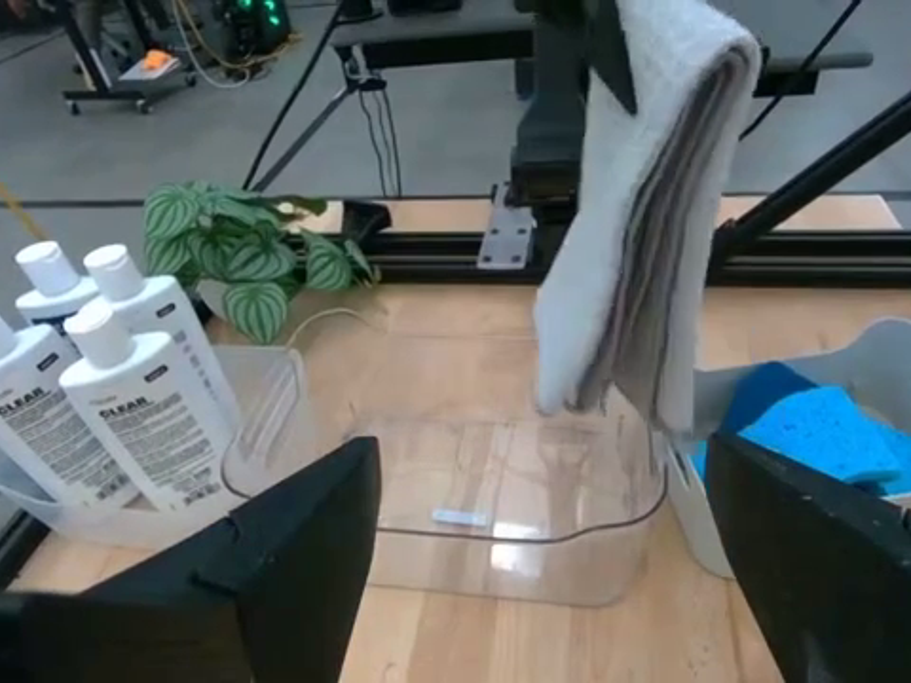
Compute the x-y correction (gripper frame, no approach) needed to point the gripper at the grey cloth at (642, 209). (Unit: millimeters)
Right: 52 mm, up: 24 mm
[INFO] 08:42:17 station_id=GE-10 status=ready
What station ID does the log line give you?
The station ID is GE-10.
what's the forward distance to the grey cloth at (642, 209) from the fingertips along the tool axis
(Unit: millimeters)
151 mm
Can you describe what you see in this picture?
A folded pale cloth hangs above a clear bin on a wooden table, with white bottles and a leafy plant on the left and a bin of blue items on the right.
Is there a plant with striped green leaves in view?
Yes, a plant with striped green leaves is in view.
